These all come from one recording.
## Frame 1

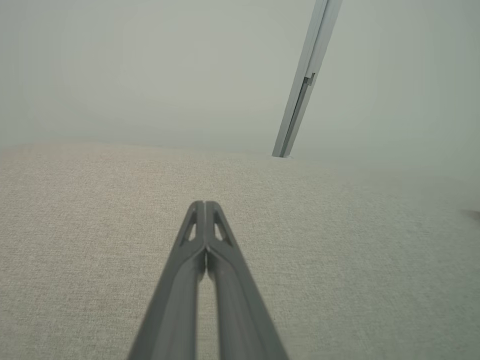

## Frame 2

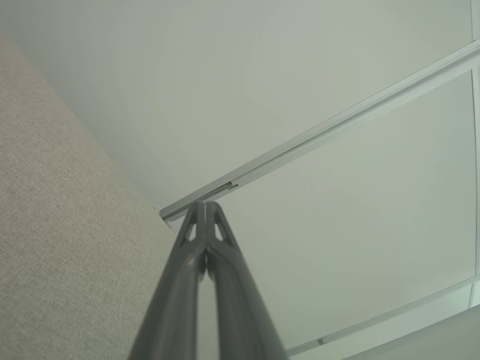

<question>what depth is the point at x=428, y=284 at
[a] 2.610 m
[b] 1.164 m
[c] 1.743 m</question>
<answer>b</answer>
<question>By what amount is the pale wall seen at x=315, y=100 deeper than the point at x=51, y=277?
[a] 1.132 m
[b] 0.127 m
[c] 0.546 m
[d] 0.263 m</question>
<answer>c</answer>
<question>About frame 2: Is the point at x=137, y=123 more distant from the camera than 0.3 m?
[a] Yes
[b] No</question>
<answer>a</answer>
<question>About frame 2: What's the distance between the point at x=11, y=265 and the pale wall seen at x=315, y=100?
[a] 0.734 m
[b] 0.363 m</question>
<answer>a</answer>
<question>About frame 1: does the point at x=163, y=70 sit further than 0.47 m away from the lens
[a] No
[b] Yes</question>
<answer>b</answer>
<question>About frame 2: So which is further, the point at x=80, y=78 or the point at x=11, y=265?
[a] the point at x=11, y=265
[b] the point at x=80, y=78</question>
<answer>b</answer>
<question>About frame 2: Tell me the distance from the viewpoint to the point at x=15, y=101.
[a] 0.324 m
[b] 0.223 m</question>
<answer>b</answer>
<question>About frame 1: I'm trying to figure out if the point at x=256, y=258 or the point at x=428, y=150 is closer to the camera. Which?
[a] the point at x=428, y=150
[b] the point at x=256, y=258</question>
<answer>b</answer>
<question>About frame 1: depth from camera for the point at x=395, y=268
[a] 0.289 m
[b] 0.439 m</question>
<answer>a</answer>
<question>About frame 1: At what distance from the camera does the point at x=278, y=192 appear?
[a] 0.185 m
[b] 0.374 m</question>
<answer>b</answer>
